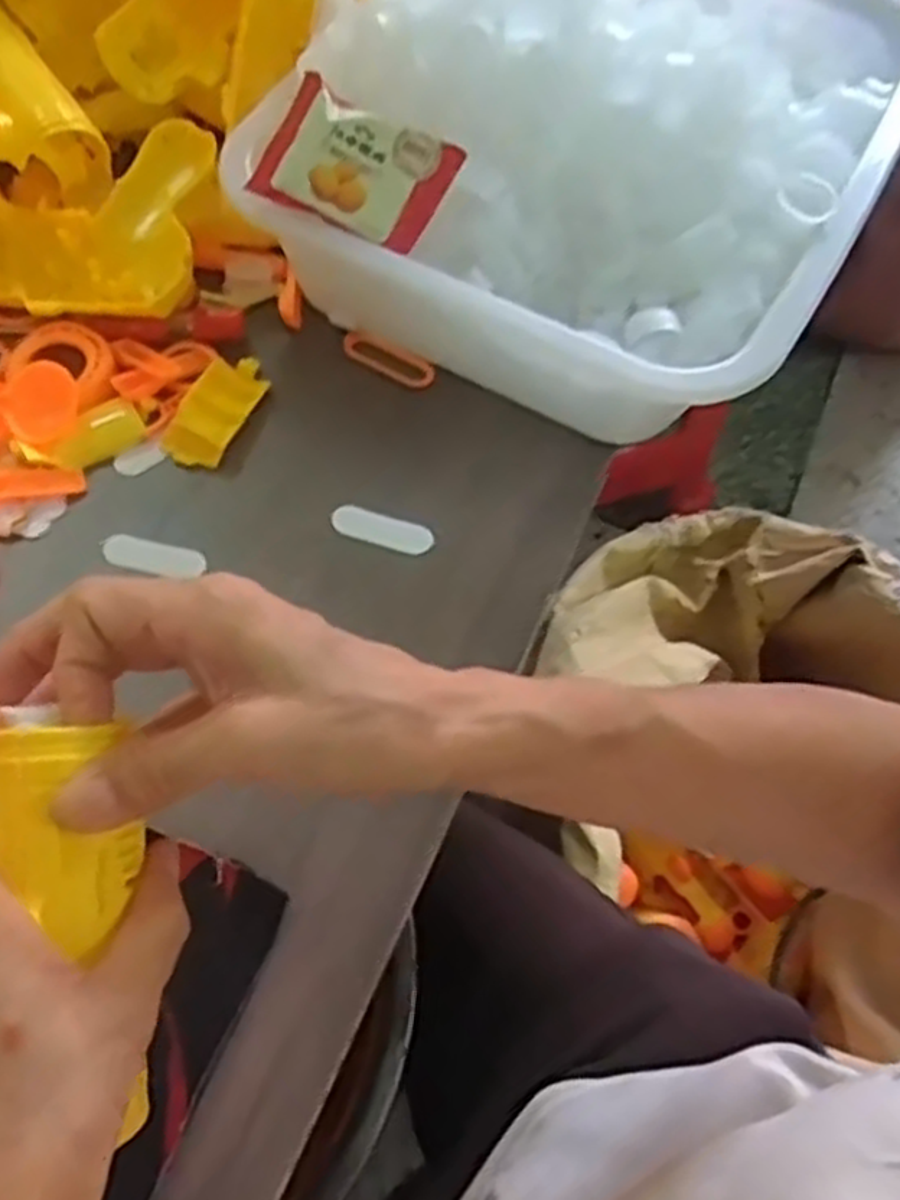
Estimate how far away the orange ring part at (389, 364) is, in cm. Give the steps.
Edges: (343, 340), (434, 382)
Physical size ≈ 5.6 cm
Size in pixels = sqrt((434 - 343)^2 + (382 - 340)^2) = 100 px
Focal length ≈ 1010 px
Distance from the camera = focal length * physical size / size in pixels = 1010 * 5.6 / 100 = 56.6 cm
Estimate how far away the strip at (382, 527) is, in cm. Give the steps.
Edges: (331, 516), (433, 546)
Physical size ≈ 5.4 cm
Size in pixels = sqrt((433 - 331)^2 + (546 - 516)^2) = 106 px
Distance from the camera = focal length * physical size / size in pixels = 1010 * 5.4 / 106 = 51.5 cm
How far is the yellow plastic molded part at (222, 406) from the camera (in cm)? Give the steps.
Edges: (249, 357), (178, 464)
Physical size ≈ 6.8 cm
Size in pixels = sqrt((249 - 178)^2 + (464 - 357)^2) = 128 px
Distance from the camera = focal length * physical size / size in pixels = 1010 * 6.8 / 128 = 53.7 cm
